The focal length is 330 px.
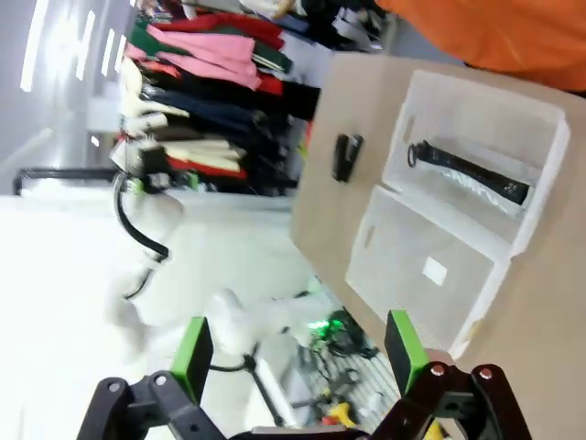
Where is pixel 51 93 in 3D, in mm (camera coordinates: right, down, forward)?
(-2882, -1562, 2985)

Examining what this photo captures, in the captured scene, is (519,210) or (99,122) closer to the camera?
(519,210)

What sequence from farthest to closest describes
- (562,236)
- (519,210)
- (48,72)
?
(48,72)
(519,210)
(562,236)

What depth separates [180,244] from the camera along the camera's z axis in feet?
6.63

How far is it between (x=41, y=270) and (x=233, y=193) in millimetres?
1575

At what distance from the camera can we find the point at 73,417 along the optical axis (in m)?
1.81

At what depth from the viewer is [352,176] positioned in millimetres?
792

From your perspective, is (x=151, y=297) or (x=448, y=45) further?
(x=151, y=297)

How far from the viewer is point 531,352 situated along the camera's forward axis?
37.4 cm

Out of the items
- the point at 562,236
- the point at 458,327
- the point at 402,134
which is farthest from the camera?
the point at 402,134

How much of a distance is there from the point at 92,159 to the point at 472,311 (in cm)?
651.3

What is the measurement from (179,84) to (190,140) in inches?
14.73

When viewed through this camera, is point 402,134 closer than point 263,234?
Yes

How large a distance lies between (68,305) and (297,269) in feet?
5.35

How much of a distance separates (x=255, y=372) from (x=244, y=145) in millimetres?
1351

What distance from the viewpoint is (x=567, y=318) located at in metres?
0.33

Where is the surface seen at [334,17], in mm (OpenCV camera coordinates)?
(270, -1376, 1917)

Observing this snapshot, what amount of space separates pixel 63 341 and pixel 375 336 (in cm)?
212.4

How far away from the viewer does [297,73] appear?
9.431 feet

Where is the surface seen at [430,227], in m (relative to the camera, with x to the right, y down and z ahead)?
(0.250, 0.006, 0.576)

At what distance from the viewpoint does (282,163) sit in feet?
11.09

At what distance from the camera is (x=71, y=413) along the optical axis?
181.5cm

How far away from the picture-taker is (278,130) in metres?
3.35
